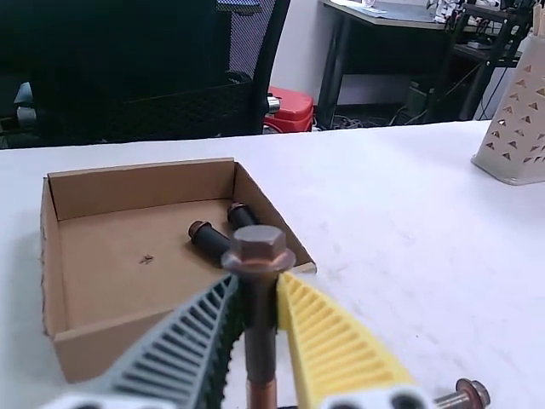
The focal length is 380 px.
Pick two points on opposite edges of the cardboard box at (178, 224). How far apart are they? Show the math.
True size ~ 17.1 cm
Edges: (42, 289), (258, 187)
Size in the image = sqrt((258 - 42)**2 + (289 - 187)**2) = 239 px
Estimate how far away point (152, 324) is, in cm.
20.3
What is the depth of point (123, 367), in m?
0.08
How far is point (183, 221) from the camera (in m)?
0.33
